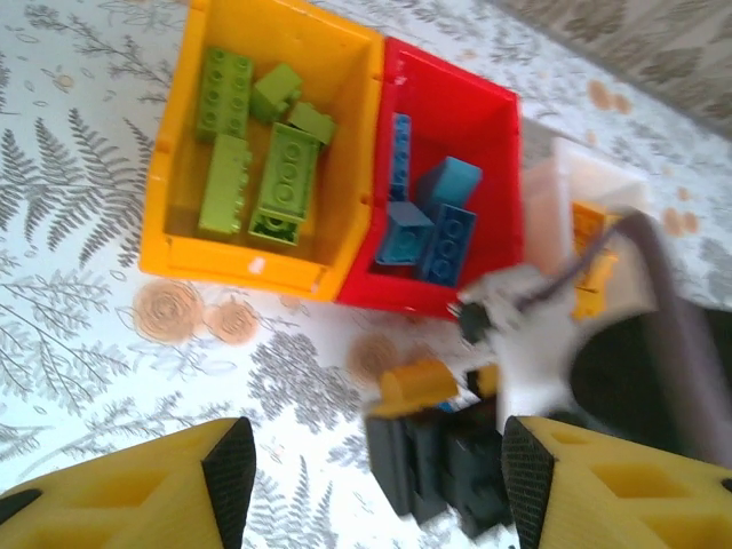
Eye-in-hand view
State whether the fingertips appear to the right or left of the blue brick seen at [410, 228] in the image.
left

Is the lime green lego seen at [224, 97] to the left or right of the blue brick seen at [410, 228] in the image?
left

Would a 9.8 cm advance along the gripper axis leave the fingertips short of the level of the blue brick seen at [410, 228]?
yes

